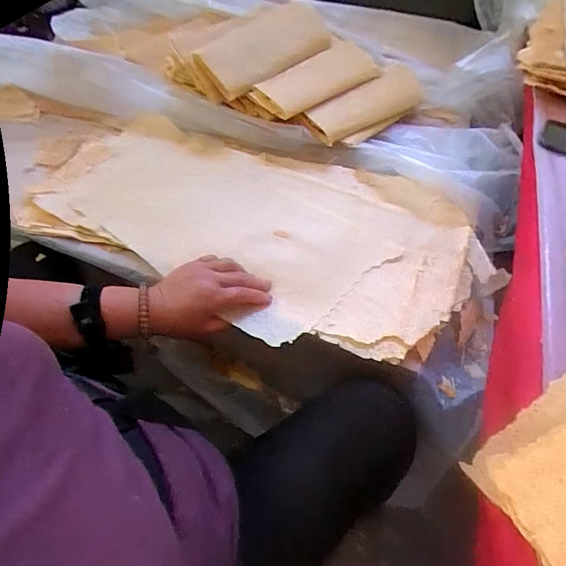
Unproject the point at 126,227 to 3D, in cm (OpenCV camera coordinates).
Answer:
(-23.1, -8.3, 61.0)

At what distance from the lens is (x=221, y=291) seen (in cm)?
51.1

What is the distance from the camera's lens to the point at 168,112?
2.497ft

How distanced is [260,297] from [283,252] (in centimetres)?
9.9

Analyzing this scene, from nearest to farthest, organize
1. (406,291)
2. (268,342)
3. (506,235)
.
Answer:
(268,342), (406,291), (506,235)

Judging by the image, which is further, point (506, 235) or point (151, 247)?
point (506, 235)

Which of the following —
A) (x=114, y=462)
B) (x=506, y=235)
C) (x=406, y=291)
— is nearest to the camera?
(x=114, y=462)

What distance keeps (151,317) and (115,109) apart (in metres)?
0.488

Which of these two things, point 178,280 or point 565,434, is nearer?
point 565,434

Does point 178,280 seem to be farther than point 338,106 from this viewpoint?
No

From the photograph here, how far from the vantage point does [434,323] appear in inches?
20.52

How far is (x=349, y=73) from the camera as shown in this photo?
0.817 meters

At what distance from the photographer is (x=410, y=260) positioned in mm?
601

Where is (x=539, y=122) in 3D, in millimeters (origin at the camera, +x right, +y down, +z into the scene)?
(401, -251, 646)

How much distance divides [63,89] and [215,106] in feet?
0.951

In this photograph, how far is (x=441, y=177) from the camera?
690 mm

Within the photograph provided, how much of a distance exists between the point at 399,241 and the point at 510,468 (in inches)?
15.05

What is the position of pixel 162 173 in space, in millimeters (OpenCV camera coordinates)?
(-204, -186, 703)

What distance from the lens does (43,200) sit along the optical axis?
0.623 metres

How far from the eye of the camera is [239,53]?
0.761 metres

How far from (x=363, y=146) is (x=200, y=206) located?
0.304 m

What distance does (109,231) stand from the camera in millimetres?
598

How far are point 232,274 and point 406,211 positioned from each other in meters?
0.320
